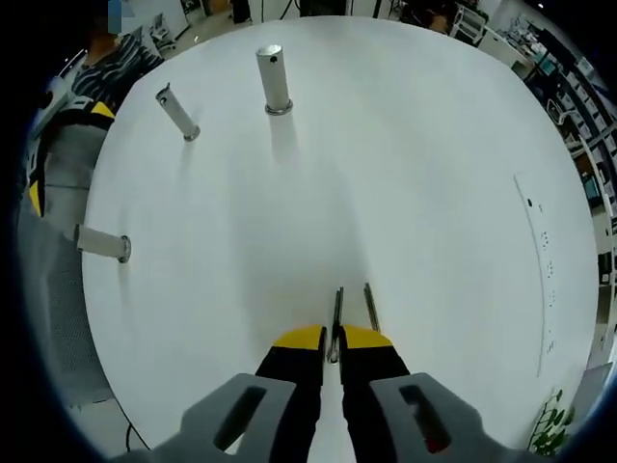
The actual distance between the thin two-legged cotter pin located at (337, 313) and the surface at (166, 150) is close to 21.7 cm.
The depth of the surface at (369, 127) is 15.6 cm.
Of the surface at (166, 150) and the thin two-legged cotter pin located at (337, 313), the one in front from the camera's view is the thin two-legged cotter pin located at (337, 313).
